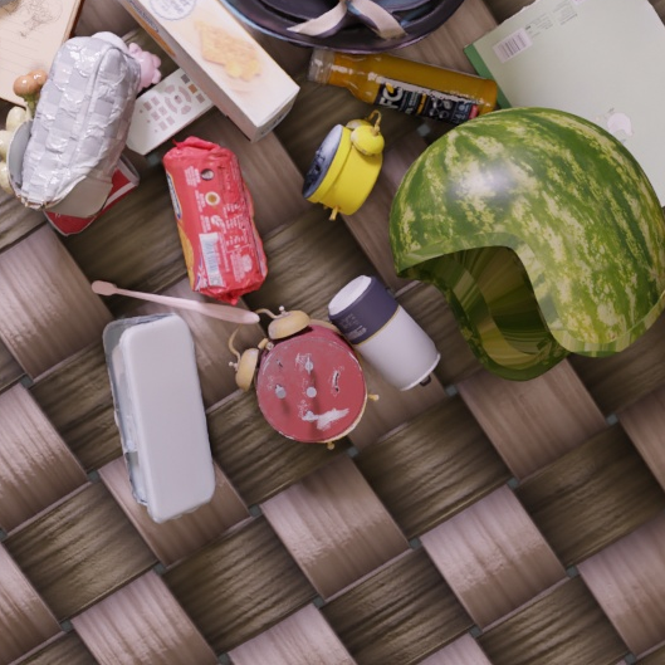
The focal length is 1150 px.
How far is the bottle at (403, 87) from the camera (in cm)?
115.8
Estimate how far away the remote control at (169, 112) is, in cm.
117.7
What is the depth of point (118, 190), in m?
1.157
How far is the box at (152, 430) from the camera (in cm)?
119.0
